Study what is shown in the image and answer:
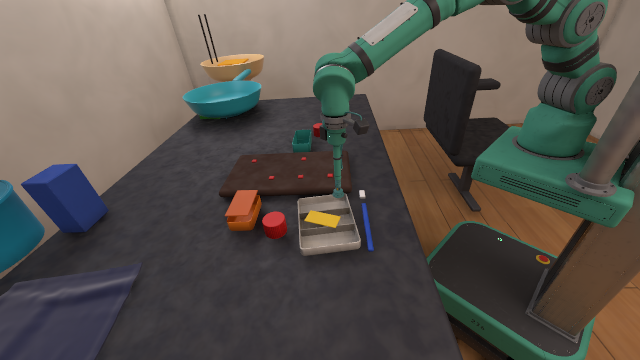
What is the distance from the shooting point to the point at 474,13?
2.268m

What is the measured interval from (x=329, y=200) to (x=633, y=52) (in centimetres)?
303.7

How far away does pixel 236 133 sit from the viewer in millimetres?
1305

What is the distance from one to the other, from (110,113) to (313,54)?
1.716 metres

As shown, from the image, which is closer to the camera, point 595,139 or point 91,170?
point 91,170

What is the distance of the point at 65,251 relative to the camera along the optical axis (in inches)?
28.04

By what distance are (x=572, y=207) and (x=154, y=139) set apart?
248.9 cm

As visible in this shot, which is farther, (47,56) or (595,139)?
(595,139)

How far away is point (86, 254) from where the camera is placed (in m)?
0.698

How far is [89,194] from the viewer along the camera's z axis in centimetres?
78.4

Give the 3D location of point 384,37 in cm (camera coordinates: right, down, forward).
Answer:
(12.4, -27.3, 49.9)

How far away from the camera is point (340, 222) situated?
0.727 metres

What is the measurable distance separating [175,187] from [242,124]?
57.6 centimetres

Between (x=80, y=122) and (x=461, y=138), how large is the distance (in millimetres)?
2136

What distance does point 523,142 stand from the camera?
776 millimetres

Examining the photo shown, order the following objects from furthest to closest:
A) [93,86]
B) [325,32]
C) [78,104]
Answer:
[325,32]
[93,86]
[78,104]

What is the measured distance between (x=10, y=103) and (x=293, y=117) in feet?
4.228

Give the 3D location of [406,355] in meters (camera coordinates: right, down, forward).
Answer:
(0.150, 0.304, 0.450)

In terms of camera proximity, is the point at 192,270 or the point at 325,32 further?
the point at 325,32

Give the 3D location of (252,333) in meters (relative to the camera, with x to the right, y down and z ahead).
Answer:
(-0.129, 0.294, 0.498)

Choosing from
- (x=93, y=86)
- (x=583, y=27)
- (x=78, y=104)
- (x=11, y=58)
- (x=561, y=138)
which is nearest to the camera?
(x=583, y=27)

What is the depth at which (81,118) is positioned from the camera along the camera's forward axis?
1515 mm

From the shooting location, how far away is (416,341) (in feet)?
1.533
